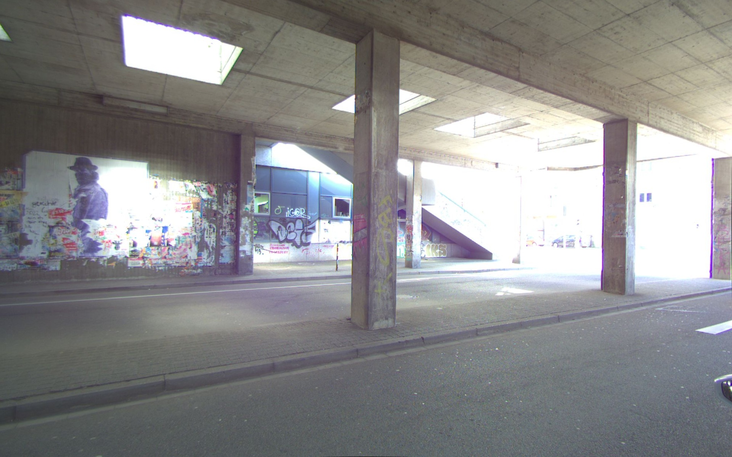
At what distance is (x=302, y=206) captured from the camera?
56.7 feet

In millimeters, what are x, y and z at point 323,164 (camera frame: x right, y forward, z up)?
(-2165, 17732, 3039)

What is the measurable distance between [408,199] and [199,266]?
856cm

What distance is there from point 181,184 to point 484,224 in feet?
50.6

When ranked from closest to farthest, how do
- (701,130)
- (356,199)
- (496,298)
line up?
1. (356,199)
2. (496,298)
3. (701,130)

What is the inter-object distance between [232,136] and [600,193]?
35.7ft

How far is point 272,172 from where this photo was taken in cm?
1653

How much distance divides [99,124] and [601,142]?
13.4 metres

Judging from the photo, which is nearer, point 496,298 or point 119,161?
point 496,298

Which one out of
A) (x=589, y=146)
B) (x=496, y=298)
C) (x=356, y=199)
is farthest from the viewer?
(x=589, y=146)

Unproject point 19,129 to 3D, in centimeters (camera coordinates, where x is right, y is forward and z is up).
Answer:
(-888, 954, 249)

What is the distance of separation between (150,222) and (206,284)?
8.81ft

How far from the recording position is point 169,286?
976cm

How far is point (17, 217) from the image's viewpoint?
9558mm

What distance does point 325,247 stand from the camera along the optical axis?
702 inches

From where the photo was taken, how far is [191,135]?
11.6m

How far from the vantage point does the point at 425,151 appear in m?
16.3

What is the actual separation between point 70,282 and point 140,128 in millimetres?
4440

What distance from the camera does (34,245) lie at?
9.72m

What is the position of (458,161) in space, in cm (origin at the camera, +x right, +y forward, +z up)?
(412, 1732, 311)

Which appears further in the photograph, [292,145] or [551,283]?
[292,145]

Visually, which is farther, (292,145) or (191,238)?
(292,145)

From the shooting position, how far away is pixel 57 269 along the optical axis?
996cm
